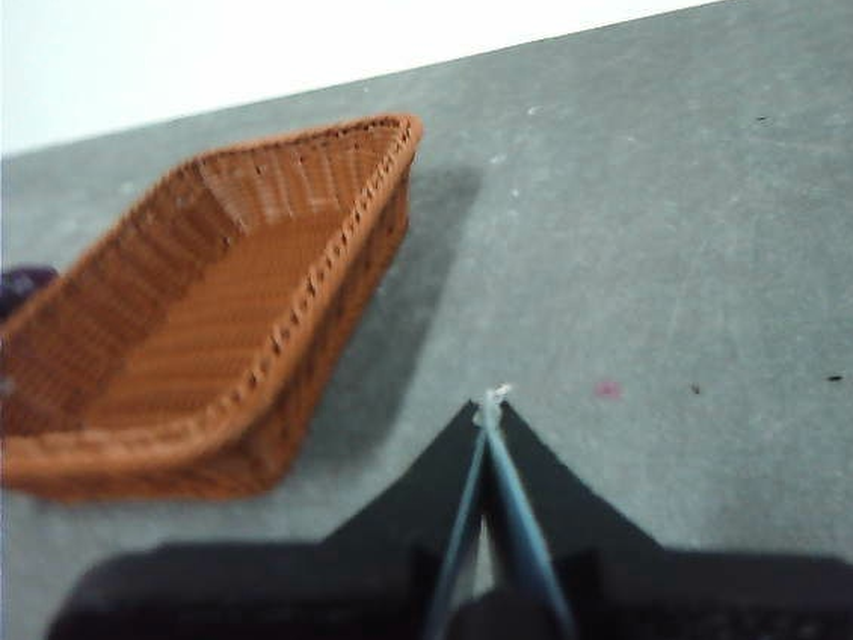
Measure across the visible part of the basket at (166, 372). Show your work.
Physical span: about 17.7 cm
Edges: (18, 311), (364, 305)
Apparent span = sqrt((364 - 18)^2 + (311 - 305)^2) = 346 px
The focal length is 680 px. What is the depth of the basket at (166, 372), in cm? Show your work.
Depth = focal length * physical span / apparent span = 680 * 17.7 / 346 = 34.8 cm
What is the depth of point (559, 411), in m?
0.291
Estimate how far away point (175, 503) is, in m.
0.308
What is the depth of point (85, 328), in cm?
38.0
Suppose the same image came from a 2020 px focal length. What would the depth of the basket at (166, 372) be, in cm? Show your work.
Depth = focal length * physical span / apparent span = 2020 * 17.7 / 346 = 103.3 cm
